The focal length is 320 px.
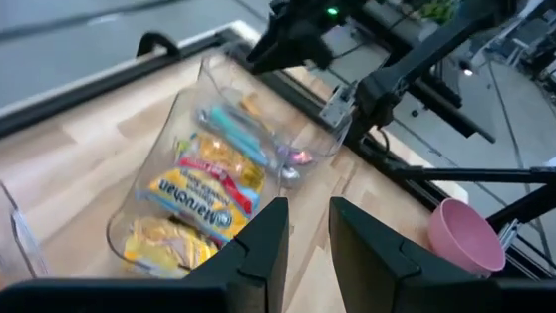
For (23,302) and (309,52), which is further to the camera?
(309,52)

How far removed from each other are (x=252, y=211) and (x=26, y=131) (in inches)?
11.94

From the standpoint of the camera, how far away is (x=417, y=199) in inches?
28.04

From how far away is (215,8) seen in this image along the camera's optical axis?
8.622ft

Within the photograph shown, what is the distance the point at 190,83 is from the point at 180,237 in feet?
1.20

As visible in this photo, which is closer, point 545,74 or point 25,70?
point 25,70

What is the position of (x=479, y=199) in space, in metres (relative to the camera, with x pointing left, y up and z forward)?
(-1.560, -0.335, 2.465)

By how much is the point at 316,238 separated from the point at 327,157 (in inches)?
7.76

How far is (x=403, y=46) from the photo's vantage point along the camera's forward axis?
99.4 centimetres

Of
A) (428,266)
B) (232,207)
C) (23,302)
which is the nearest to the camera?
(23,302)

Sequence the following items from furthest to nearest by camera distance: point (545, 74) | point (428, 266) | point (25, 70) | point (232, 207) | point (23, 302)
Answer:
point (545, 74), point (25, 70), point (232, 207), point (428, 266), point (23, 302)

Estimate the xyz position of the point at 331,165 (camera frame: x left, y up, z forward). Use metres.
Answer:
(-0.108, -0.019, 0.651)

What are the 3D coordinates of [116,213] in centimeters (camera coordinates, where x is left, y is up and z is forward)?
(19.7, -7.0, 39.3)

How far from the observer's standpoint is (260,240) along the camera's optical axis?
0.07 m

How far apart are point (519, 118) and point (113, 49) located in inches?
191.14

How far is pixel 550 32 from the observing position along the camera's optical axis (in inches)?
171.43

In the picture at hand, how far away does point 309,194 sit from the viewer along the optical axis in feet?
1.87

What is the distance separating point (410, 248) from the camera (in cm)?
6.9

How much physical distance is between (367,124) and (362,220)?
0.63 m

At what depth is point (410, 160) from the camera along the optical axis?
0.78 m

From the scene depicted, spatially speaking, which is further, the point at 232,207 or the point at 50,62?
the point at 50,62

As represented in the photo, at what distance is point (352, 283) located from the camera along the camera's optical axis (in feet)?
0.27

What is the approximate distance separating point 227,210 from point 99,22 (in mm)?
1995
